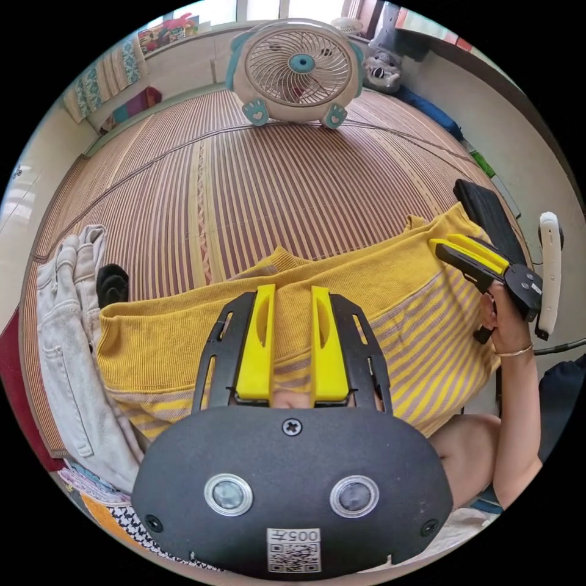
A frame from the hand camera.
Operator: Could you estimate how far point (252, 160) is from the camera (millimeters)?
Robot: 226 millimeters.
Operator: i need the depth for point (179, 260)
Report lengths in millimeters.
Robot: 179 millimeters.
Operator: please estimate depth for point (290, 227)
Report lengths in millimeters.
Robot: 202 millimeters.
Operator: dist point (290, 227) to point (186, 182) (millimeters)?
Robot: 196 millimeters.
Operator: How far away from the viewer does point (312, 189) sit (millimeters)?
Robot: 219 millimeters.
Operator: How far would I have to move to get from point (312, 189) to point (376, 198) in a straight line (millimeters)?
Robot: 105 millimeters.
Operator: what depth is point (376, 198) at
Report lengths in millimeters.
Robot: 229 millimeters.
